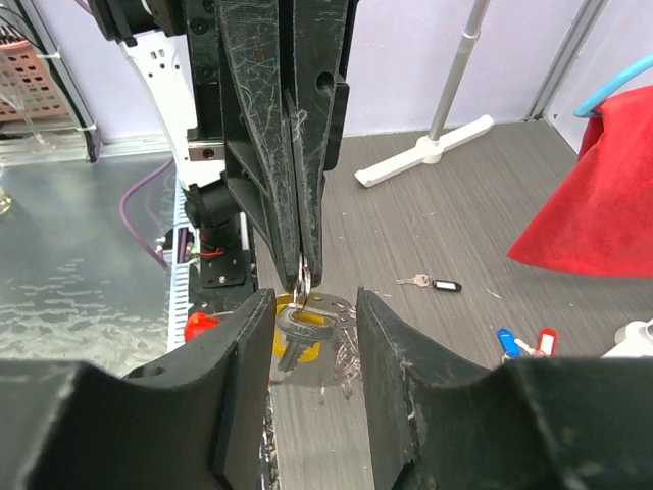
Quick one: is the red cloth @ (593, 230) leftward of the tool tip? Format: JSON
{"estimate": false}
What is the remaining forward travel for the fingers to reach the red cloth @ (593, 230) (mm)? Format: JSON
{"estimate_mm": 230}
